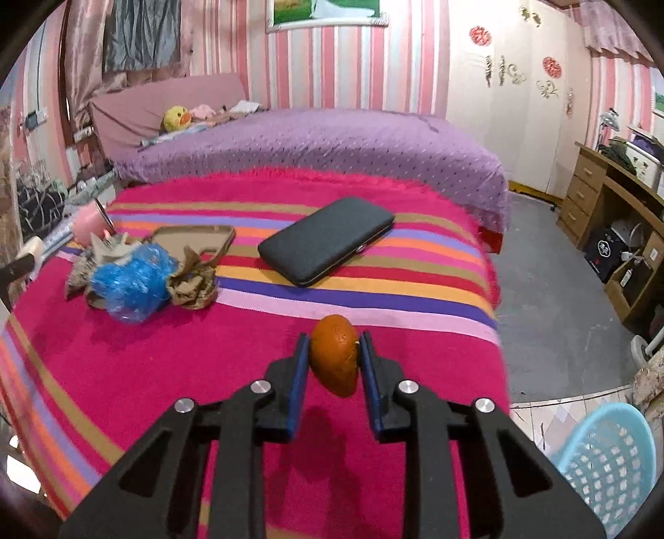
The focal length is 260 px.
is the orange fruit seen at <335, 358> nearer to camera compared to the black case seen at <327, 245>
Yes.
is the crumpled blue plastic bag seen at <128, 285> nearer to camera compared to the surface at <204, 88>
Yes.
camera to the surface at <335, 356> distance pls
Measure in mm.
110 millimetres.
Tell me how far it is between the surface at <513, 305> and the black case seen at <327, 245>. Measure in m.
0.993 metres.
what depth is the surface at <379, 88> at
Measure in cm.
217.0 centimetres.
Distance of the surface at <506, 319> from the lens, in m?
0.819 metres.
